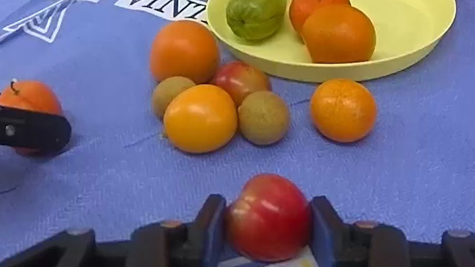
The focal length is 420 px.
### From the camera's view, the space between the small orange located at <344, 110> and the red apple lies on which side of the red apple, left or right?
Right.

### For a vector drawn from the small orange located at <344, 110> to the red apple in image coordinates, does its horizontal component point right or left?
Left.

